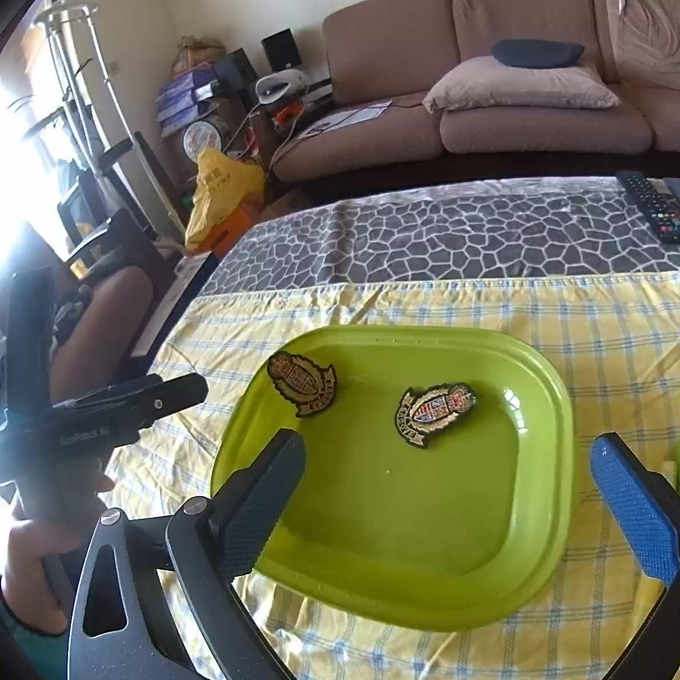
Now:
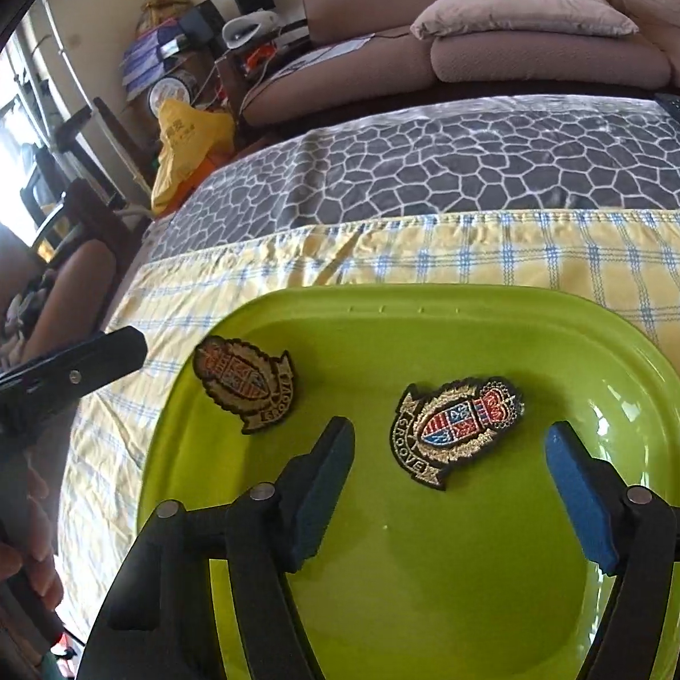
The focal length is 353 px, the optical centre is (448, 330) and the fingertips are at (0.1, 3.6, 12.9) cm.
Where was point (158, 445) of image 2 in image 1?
[234, 424]
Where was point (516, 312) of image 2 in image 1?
[471, 344]
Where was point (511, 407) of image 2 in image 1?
[468, 400]
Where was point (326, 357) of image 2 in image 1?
[356, 369]
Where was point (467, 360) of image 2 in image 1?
[444, 372]
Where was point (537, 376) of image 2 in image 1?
[485, 382]
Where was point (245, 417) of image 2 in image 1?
[299, 406]
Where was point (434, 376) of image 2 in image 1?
[423, 382]
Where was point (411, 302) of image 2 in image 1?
[411, 336]
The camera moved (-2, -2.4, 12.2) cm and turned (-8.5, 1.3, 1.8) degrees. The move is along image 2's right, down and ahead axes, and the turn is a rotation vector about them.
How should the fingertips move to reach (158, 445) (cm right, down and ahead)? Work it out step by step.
In image 1: (234, 424)
Lens distortion: too large to triangulate
Depth ≈ 14.6 cm
Right of the camera ≈ -17.0 cm
Down from the camera ≈ 6.7 cm
From the fingertips = (right, down, depth) - fingertips = (-17.0, 6.7, 14.6) - (0.1, 3.6, 12.9) = (-17.1, 3.1, 1.7) cm
Between the fingers? no
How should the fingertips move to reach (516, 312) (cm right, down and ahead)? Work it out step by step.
In image 1: (471, 344)
Lens distortion: small
With the camera's turn undone = (471, 344) rotated by (8.5, -1.3, -1.8) degrees = (463, 291)
Shift in x = 463 - 516 = -53 px
Pixels from centre = 463 - 448 = 15 px
Depth = (focal length · move right - pixels from centre · move ahead) / shift = (353 · (-2) - 15 · 12.2) / (-53) = (-706 - 183) / (-53) = -889 / (-53) = 16.8 cm
Right of the camera = (x - centre x) · depth / focal length = (516 - 448) · 16.8 / 353 = 3.2 cm
Down from the camera = (y - centre y) · depth / focal length = (312 - 330) · 16.8 / 353 = -0.9 cm
From the fingertips = (right, down, depth) - fingertips = (3.2, -0.9, 16.8) - (0.1, 3.6, 12.9) = (3.1, -4.5, 3.9) cm
Between the fingers? no
